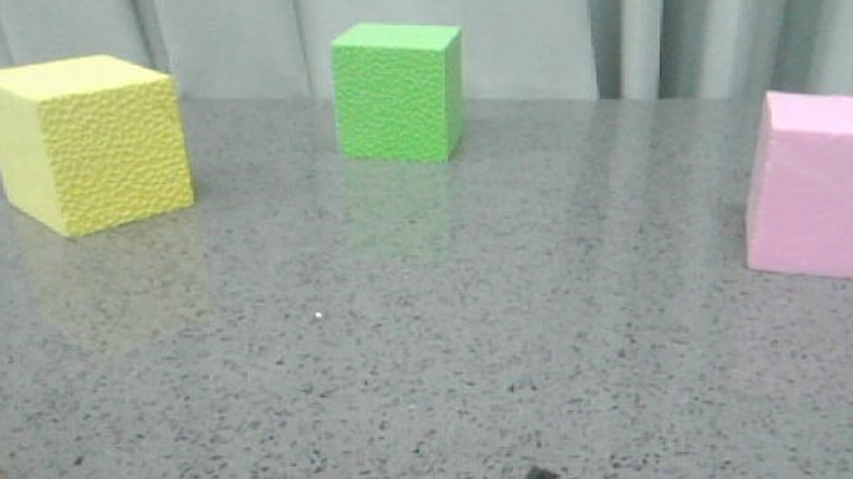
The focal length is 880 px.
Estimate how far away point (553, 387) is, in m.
0.286
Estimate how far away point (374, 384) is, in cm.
28.7
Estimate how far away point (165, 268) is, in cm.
36.1
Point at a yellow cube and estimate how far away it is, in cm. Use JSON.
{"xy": [89, 140], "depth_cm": 37.5}
